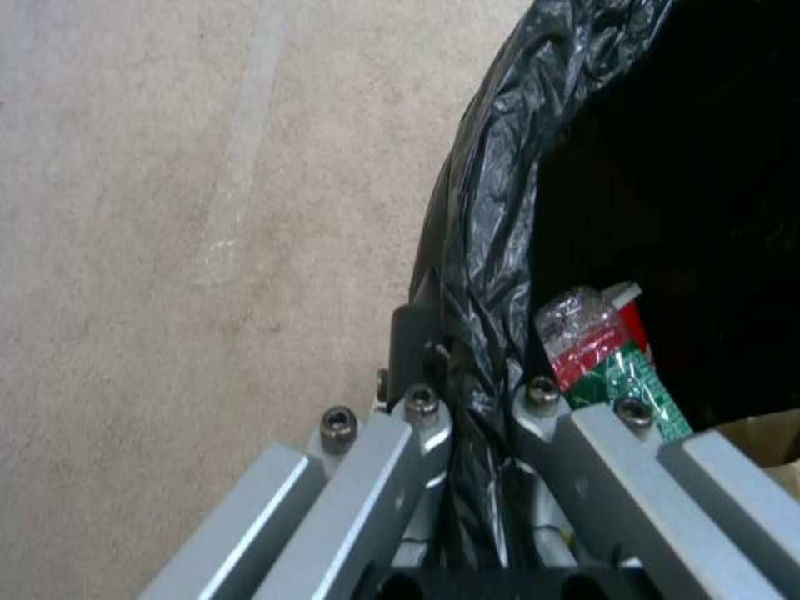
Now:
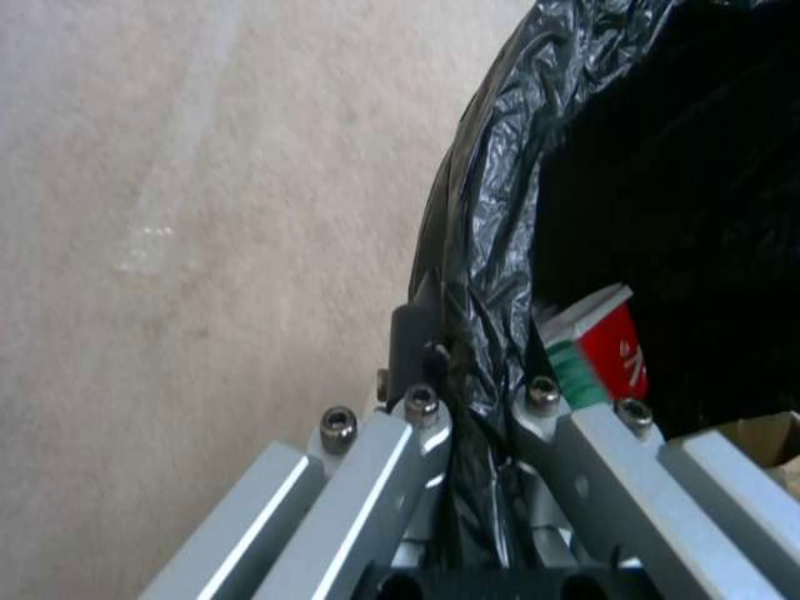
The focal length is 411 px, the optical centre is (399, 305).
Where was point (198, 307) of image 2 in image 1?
[270, 305]
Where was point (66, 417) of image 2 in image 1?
[163, 424]
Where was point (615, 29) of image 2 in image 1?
moved
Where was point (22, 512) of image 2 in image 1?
[136, 512]
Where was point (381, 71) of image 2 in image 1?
[421, 46]
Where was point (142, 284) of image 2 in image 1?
[217, 293]
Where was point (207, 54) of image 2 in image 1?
[256, 75]
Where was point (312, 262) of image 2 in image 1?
[373, 242]
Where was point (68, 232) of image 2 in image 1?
[152, 260]
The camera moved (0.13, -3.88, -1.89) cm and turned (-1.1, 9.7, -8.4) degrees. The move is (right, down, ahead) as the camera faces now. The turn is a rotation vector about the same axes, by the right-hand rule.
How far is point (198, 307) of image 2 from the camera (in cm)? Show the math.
Same point in image 1: (270, 305)
Lens distortion: small
Without the rotation = (270, 305) rotated by (1.1, -9.7, 8.4) degrees = (191, 271)
Parallax in y = 271 - 307 = -36 px
Pixels from centre = 271 - 305 = -34 px
Depth = (focal length × move down - pixels from centre × move ahead) / parallax = (411 × (-3.88) - (-34) × (-1.89)) / (-36) = (-1594.68 - 64.26) / (-36) = -1658.94 / (-36) = 46.1 cm
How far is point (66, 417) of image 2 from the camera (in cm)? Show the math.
Same point in image 1: (163, 424)
Lens distortion: small, but non-square pixels can throw off triangulation
Estimated depth ≈ 39.0 cm
